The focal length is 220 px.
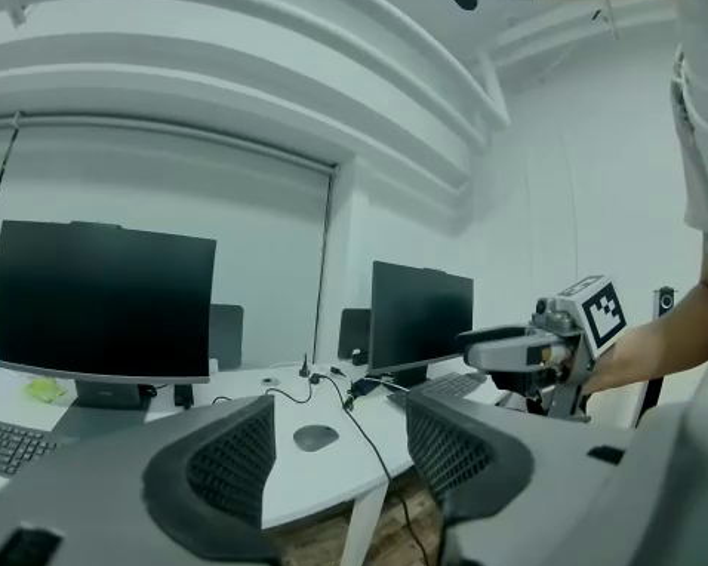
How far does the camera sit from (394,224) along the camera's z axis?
50.76 inches

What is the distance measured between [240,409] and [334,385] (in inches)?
28.77

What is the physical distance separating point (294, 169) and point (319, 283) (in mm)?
646

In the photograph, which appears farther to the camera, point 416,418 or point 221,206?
point 221,206

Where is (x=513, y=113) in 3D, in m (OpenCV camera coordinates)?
(1.262, -1.335, 1.306)

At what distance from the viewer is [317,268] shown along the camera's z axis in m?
1.218

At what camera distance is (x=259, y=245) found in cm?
103.3

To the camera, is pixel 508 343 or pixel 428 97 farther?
pixel 428 97

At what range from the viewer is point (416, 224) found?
4.612 ft

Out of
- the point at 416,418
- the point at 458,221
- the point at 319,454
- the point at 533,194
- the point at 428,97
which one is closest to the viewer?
the point at 416,418

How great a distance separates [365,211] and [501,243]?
3.354ft

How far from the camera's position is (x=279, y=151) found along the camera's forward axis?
1.027 meters

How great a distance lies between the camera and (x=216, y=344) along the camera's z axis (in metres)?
0.686

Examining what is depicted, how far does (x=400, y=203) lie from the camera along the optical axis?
132.1 cm

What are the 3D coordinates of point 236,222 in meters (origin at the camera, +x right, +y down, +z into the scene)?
(-0.556, -0.288, 0.963)

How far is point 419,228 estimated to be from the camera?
4.680 feet

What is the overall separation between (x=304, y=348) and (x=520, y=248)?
4.997 feet

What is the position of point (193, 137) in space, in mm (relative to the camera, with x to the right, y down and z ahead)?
(-754, -702, 806)

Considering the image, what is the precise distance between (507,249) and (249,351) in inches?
67.51

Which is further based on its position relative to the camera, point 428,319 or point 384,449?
point 428,319

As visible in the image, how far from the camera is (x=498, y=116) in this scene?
911 mm

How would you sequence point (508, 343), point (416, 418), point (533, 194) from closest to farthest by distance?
point (416, 418)
point (508, 343)
point (533, 194)

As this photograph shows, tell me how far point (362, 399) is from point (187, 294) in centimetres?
58.8
